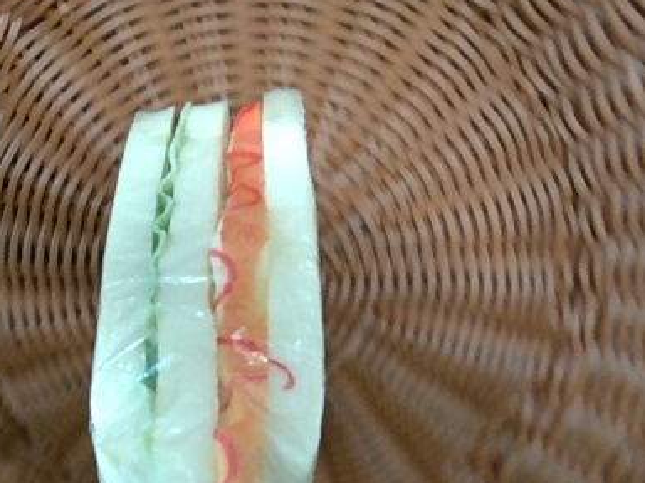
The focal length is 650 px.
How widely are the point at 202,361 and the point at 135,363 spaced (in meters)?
0.013

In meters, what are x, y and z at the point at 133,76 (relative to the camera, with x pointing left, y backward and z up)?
(0.063, -0.214, 0.055)

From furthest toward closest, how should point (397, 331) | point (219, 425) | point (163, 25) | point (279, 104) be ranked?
point (397, 331), point (163, 25), point (279, 104), point (219, 425)

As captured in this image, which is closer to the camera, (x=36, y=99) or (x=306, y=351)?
(x=306, y=351)

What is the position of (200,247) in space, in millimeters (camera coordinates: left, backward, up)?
(25, -132, -1)

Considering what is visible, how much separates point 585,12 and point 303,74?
85 millimetres

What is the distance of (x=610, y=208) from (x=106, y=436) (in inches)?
7.06

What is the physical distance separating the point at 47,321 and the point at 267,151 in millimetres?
123

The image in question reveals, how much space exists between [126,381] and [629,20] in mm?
168

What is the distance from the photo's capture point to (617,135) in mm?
216

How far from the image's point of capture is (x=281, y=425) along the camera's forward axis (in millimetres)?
120

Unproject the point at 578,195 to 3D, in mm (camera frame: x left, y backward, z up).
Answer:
(-87, -235, 15)

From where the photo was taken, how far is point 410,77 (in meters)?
0.221

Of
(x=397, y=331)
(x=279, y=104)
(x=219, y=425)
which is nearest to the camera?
(x=219, y=425)

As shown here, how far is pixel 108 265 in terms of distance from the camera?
13.0 centimetres

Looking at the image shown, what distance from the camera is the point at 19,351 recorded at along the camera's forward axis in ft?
0.728

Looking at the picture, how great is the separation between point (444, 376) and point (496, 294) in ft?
0.114

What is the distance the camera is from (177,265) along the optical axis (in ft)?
0.426

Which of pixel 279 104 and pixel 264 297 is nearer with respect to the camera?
pixel 264 297

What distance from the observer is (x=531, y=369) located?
241mm

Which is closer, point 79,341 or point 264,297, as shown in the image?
point 264,297

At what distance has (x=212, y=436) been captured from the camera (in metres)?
0.116

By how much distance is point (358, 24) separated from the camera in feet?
0.713
